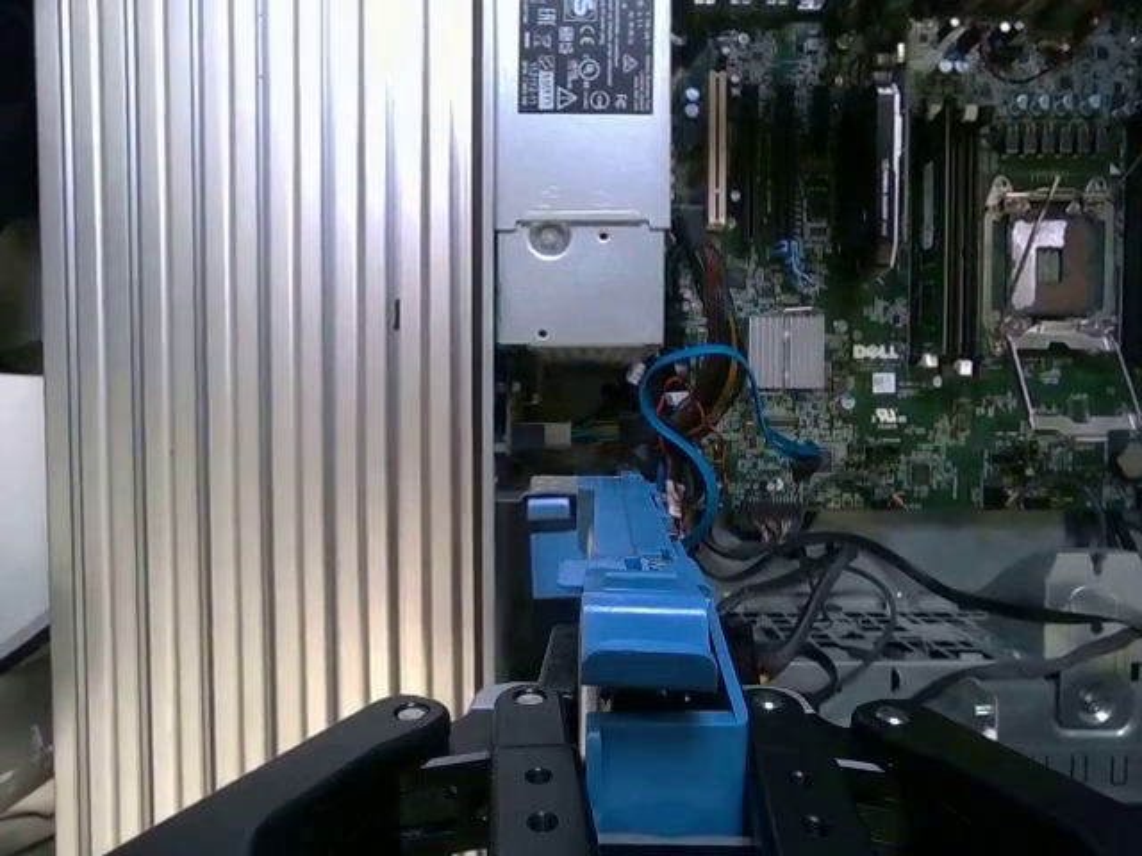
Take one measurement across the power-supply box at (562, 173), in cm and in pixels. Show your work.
Actual size ≈ 6.4 cm
Endpoints: (498, 173), (670, 173)
Size in pixels = 670 - 498 = 172 px
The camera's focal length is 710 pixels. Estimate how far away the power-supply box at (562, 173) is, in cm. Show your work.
Distance from the camera = focal length * actual size / size in pixels = 710 * 6.4 / 172 = 26.4 cm
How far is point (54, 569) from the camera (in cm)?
42.4
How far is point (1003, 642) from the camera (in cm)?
35.8
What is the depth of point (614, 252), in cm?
26.3
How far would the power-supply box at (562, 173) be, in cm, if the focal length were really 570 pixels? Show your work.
Distance from the camera = focal length * actual size / size in pixels = 570 * 6.4 / 172 = 21.2 cm
